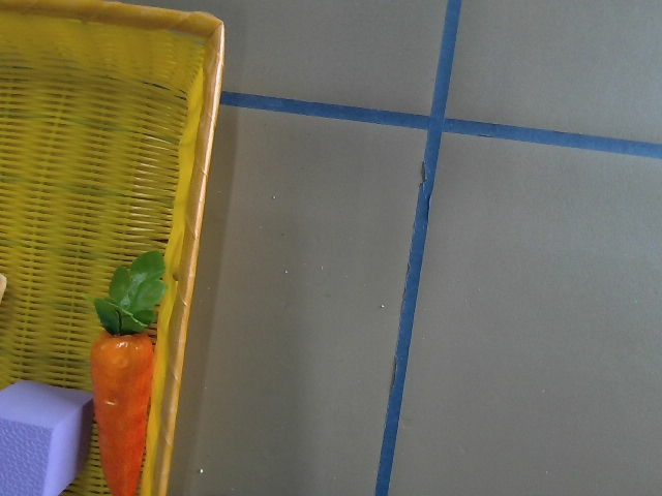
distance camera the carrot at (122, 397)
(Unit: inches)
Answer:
13.1 inches
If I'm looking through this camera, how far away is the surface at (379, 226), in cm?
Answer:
35.8 centimeters
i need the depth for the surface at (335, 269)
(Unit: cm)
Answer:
36.2 centimeters
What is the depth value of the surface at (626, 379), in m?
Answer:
0.356 meters
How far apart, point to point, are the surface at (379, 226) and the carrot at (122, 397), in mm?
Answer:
219 millimeters
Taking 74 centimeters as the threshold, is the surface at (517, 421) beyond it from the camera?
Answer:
no
